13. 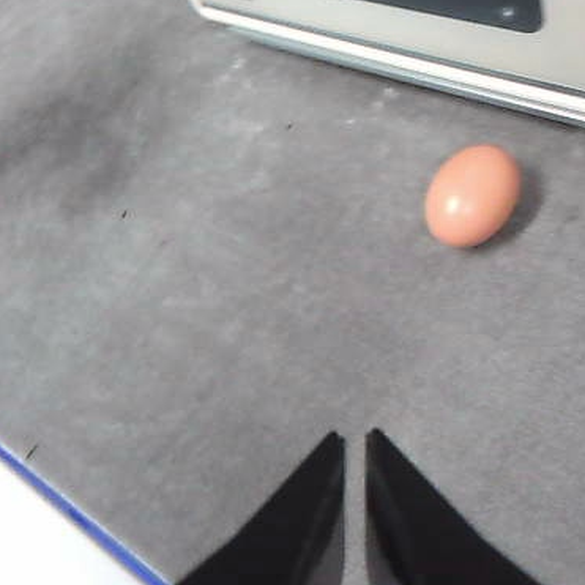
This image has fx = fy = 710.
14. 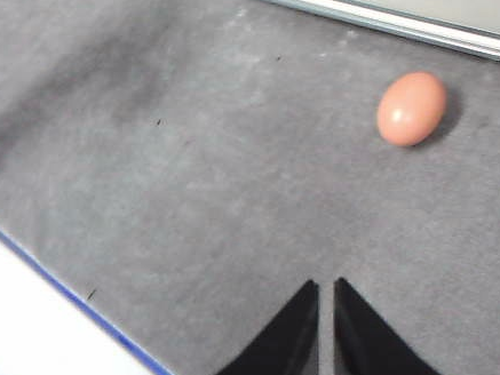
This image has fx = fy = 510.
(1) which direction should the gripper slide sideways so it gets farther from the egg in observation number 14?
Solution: left
